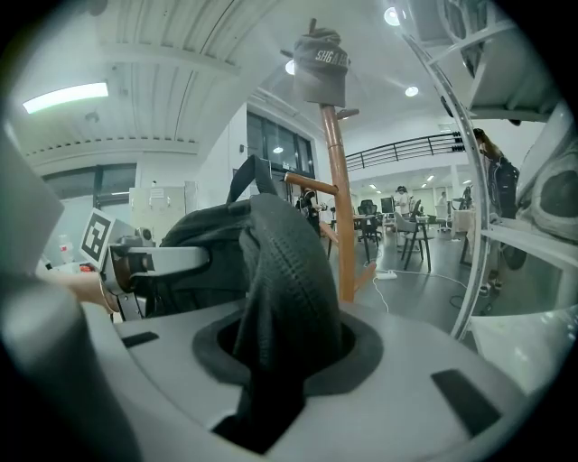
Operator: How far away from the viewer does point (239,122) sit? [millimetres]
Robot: It's about 3056mm away.
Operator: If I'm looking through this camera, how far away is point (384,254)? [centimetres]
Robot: Its depth is about 221.5cm.
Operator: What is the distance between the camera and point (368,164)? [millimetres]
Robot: I'd say 4937mm.
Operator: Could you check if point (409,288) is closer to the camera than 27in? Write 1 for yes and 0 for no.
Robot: 0
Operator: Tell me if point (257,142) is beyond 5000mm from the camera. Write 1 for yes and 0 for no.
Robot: 0
